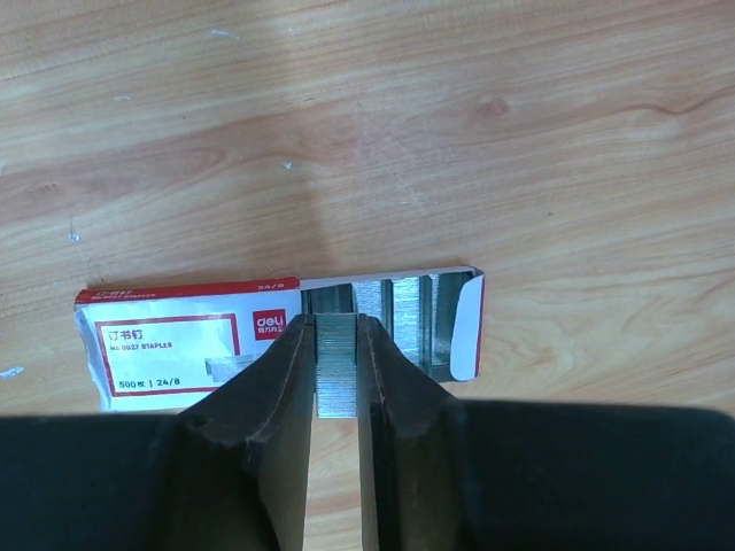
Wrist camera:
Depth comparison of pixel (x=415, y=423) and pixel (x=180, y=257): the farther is pixel (x=180, y=257).
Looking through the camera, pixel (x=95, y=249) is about 5.7 inches away.
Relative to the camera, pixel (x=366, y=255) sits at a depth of 6.3 inches.
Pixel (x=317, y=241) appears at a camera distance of 6.1 inches.
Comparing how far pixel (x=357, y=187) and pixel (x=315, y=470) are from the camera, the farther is pixel (x=315, y=470).
